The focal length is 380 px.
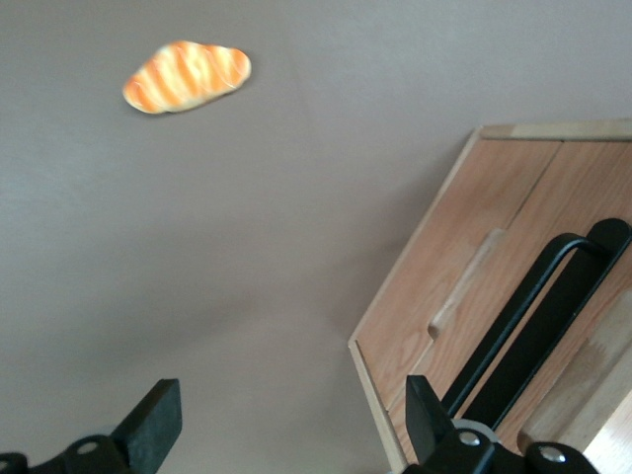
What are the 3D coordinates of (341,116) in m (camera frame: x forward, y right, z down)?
(0.428, 0.025, -0.141)

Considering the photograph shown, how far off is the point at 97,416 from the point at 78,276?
0.651 feet

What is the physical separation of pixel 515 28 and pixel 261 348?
0.486 m

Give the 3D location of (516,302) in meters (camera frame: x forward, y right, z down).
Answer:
(0.249, 0.129, 0.039)

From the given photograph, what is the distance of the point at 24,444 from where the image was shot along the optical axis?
1.650 ft

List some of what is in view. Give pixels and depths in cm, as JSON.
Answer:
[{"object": "top drawer", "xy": [514, 295], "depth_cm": 25.3}]

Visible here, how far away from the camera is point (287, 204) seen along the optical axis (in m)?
0.451

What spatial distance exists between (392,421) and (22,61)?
1.633 ft

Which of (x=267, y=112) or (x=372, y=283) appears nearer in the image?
(x=267, y=112)

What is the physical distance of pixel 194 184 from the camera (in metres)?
0.431

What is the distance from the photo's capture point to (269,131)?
424mm

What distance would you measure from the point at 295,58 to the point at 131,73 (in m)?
0.170

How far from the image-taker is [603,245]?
233 mm

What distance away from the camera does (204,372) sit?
504mm

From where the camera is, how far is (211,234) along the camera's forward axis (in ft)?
1.478

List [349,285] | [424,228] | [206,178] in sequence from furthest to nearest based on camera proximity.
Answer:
[349,285], [424,228], [206,178]

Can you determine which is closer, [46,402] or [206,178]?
[206,178]

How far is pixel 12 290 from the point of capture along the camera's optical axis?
0.442 meters
